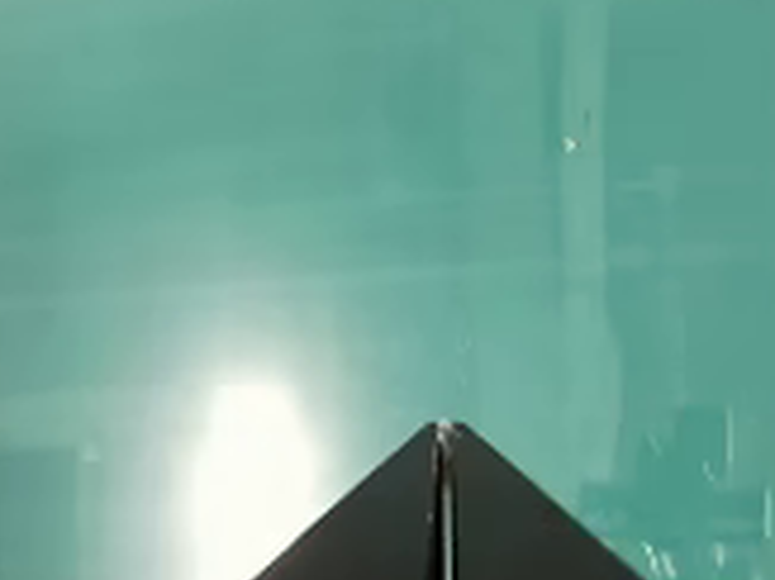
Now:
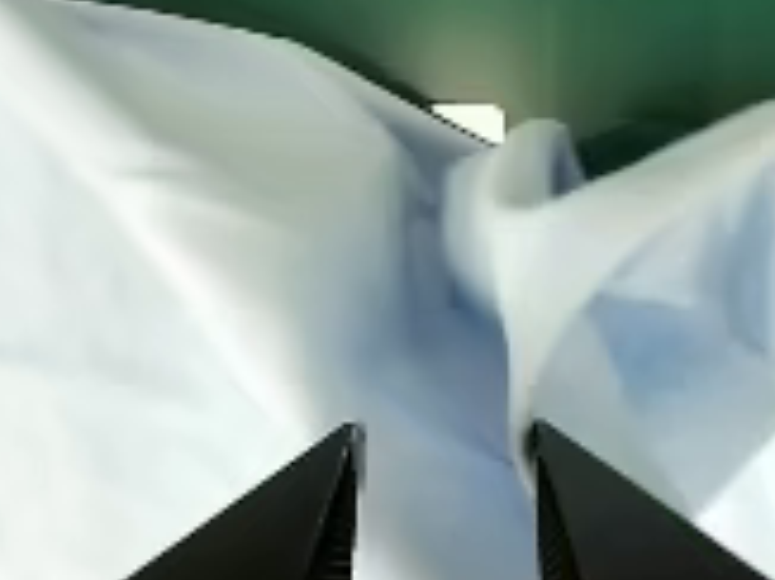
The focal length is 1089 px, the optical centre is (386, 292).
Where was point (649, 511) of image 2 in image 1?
on the gripper
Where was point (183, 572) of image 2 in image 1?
on the gripper
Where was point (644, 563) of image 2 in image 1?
on the gripper
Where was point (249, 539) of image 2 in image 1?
on the gripper
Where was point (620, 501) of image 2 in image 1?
on the gripper
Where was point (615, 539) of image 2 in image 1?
on the gripper
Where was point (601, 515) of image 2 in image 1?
on the gripper
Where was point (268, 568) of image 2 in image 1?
on the gripper
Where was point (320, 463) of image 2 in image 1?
on the gripper
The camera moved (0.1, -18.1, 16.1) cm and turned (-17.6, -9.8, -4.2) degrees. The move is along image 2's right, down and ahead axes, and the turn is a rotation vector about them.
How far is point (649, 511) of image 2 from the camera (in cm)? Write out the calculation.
In image 1: it moves with the camera, so can't triangulate
Depth ≈ 13.4 cm
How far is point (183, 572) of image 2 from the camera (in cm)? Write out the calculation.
In image 1: it moves with the camera, so can't triangulate
Depth ≈ 11.4 cm
